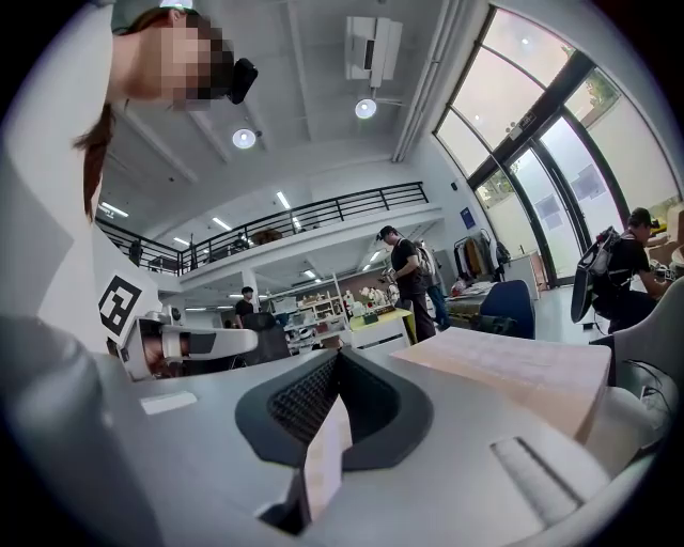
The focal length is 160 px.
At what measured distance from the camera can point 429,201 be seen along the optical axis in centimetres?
418.7

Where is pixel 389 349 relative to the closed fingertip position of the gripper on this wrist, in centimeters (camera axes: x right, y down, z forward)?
(31.1, 45.5, 84.3)

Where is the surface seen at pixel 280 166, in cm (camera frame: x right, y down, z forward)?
(-188.8, -321.5, 428.5)

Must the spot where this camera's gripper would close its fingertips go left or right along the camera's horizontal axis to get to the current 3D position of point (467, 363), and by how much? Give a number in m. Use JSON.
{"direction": "right", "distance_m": 0.413}

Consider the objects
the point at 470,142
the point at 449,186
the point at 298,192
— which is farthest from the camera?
the point at 298,192

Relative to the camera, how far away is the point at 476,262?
8.979ft

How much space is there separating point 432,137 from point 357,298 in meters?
6.85

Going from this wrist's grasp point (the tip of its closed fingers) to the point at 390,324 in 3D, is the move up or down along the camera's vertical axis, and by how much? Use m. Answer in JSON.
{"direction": "down", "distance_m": 0.293}

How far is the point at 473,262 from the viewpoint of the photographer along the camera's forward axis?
276.9 cm

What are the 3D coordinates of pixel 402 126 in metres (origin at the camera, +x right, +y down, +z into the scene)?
(1.749, -4.178, 3.593)

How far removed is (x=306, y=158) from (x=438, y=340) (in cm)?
548.0

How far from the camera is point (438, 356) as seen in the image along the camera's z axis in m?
0.53

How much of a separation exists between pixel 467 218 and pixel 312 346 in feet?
15.70

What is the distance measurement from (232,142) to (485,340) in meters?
6.39

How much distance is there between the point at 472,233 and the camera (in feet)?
9.90

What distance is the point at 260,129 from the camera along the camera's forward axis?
335.8cm

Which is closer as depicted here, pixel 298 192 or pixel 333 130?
pixel 333 130

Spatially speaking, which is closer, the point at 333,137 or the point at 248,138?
the point at 248,138

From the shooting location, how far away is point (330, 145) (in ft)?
14.29

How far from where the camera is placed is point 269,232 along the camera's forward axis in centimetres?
421.0

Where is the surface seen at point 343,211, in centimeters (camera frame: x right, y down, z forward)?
(4.2, -157.0, 410.2)

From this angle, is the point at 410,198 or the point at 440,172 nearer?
the point at 440,172

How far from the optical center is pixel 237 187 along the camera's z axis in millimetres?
4231

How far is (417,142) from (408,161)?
0.75 meters

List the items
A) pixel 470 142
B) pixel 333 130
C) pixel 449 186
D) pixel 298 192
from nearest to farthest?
pixel 470 142 < pixel 449 186 < pixel 333 130 < pixel 298 192

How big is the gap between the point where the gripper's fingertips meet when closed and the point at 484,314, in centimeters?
137.5

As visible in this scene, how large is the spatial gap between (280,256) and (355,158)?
3705 mm
